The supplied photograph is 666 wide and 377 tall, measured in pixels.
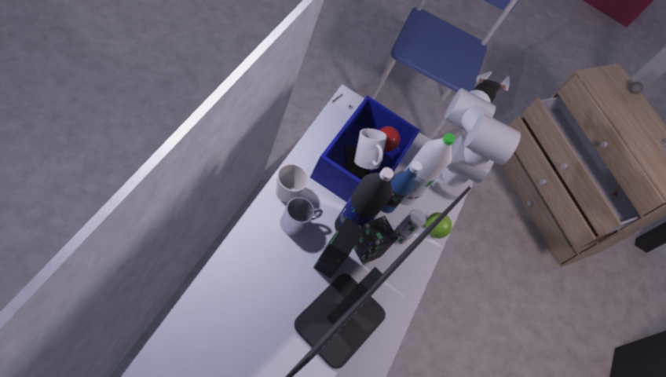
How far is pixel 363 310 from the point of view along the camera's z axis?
1.455 metres

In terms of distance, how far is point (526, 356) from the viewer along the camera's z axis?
2498 mm

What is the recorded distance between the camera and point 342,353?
4.535 feet

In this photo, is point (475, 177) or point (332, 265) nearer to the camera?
point (332, 265)

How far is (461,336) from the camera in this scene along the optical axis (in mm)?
2454

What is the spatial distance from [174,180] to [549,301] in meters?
2.085

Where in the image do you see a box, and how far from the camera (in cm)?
(338, 247), 135.1 cm

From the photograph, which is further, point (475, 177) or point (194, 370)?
point (475, 177)

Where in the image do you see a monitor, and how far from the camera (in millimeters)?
(361, 321), 1439 millimeters

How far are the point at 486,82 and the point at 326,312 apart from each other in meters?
0.921

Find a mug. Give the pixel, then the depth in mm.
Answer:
(370,148), 1546 mm

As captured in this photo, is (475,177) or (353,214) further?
(475,177)

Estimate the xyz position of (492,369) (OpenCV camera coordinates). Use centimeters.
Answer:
(71.5, 81.0, 241.8)

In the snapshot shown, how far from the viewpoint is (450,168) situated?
1649mm

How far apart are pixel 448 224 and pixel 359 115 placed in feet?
1.502

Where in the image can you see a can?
(409, 225)

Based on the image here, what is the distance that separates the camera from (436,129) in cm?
284.2

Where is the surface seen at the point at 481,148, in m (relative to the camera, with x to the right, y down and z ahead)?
(0.411, -0.110, 1.500)

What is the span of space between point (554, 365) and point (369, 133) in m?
1.630

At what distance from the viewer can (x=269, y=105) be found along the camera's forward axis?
180.9 cm

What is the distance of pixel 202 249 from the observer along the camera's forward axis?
219.7 centimetres
